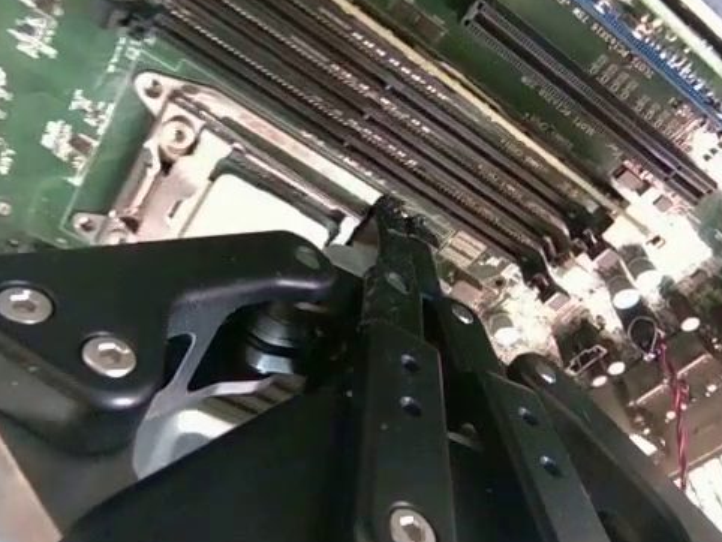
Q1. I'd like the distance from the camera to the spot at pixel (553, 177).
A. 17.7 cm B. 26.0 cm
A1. A

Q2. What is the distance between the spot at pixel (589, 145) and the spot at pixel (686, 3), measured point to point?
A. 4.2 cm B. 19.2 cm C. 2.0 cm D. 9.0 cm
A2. D

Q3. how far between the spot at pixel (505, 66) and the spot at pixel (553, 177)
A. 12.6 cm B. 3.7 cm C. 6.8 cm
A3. B

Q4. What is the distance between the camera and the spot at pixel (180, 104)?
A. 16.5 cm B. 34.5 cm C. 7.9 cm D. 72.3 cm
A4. A

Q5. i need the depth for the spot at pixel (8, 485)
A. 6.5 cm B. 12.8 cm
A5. A

